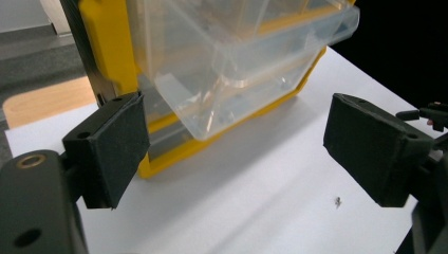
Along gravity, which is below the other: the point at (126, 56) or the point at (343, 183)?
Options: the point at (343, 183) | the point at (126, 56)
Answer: the point at (343, 183)
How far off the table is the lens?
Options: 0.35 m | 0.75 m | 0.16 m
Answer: 0.35 m
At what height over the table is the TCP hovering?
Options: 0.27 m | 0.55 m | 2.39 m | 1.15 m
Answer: 0.27 m
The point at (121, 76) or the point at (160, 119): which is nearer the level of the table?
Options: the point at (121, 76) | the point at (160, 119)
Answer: the point at (160, 119)
